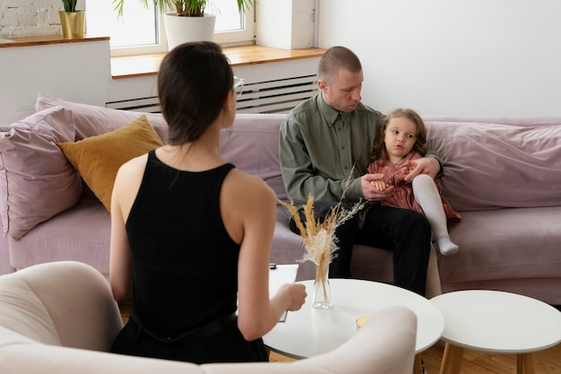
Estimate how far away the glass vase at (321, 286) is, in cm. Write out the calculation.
Edges: (327, 268), (329, 308)
Real size ≈ 11.6 cm
Apparent size = sqrt((329 - 327)^2 + (308 - 268)^2) = 40 px
Focal length ≈ 800 px
Depth = focal length * real size / apparent size = 800 * 11.6 / 40 = 232.0 cm
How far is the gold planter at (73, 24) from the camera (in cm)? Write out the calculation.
Edges: (72, 11), (72, 39)
Real size ≈ 13.9 cm
Apparent size = 39 - 11 = 28 px
Depth = focal length * real size / apparent size = 800 * 13.9 / 28 = 397.1 cm
